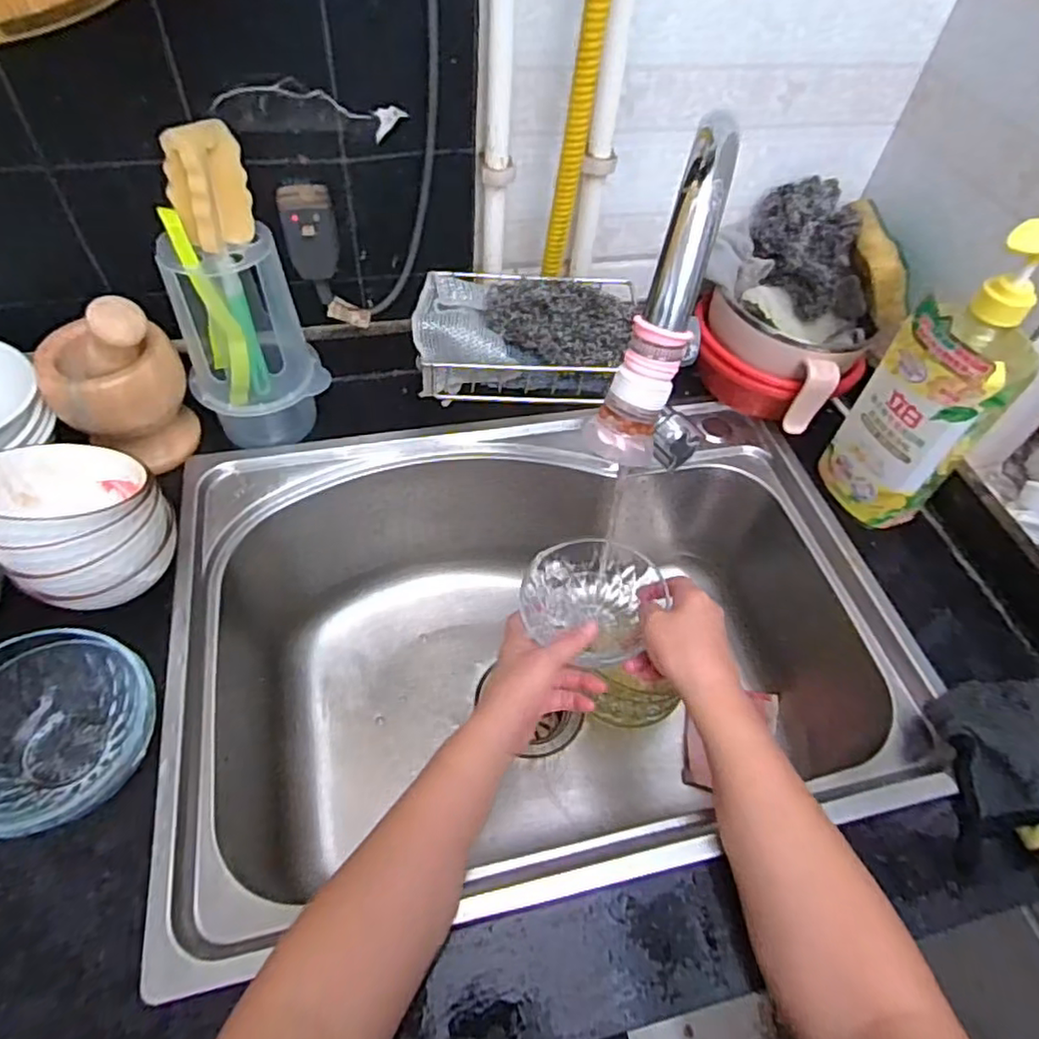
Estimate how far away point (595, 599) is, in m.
0.546
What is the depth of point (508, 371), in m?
0.497
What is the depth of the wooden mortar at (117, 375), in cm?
55.6
